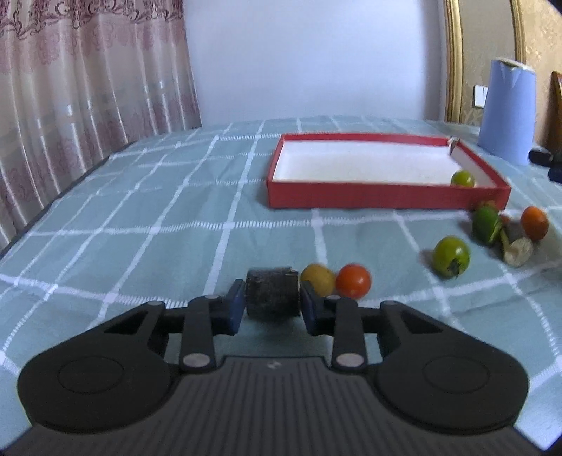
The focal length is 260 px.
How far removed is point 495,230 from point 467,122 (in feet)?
3.09

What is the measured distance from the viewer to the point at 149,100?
3.291 feet

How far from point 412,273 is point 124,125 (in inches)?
40.55

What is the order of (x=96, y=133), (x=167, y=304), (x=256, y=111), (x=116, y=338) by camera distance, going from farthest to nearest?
(x=256, y=111) > (x=96, y=133) > (x=167, y=304) > (x=116, y=338)

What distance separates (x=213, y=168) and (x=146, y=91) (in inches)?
35.50

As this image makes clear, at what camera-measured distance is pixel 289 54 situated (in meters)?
0.98

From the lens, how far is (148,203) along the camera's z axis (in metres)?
0.32

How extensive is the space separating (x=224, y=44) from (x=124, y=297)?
1.23 meters

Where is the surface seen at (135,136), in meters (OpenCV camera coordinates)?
(-0.547, -0.336, 0.888)

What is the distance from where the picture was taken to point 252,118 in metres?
1.20

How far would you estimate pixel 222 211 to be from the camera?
28.7cm

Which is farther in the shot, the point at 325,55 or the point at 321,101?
the point at 321,101

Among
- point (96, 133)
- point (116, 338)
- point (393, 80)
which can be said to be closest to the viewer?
point (116, 338)

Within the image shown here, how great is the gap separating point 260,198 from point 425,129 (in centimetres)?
49.2

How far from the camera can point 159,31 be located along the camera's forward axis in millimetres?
903

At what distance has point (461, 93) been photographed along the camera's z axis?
0.75 meters

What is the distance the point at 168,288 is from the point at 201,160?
0.29 meters

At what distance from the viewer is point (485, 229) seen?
195 millimetres

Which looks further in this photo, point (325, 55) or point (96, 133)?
point (325, 55)

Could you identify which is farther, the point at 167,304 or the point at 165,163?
the point at 165,163

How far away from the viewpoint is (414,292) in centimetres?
17.1

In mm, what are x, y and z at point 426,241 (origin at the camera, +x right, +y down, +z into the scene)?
(144, 18, 217)

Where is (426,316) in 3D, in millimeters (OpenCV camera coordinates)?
(56, 35, 79)
